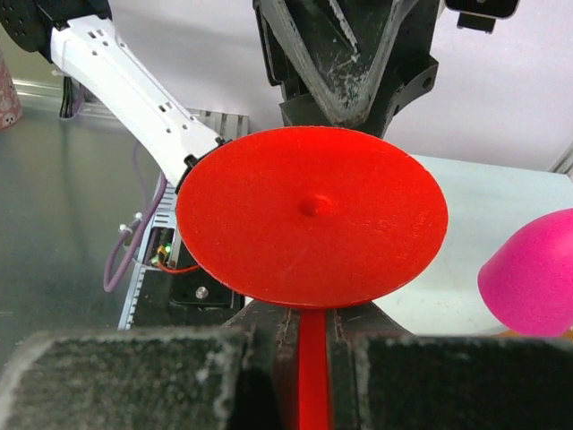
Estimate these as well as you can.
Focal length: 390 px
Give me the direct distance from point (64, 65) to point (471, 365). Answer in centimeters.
The distance is about 49.9 centimeters.
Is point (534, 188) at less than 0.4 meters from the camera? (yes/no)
No
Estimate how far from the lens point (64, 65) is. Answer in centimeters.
42.6 centimeters or so.
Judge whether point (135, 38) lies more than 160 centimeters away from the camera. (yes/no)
No
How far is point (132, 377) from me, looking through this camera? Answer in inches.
Estimated at 1.3 inches.
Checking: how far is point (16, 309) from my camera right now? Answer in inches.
16.8 inches from the camera.
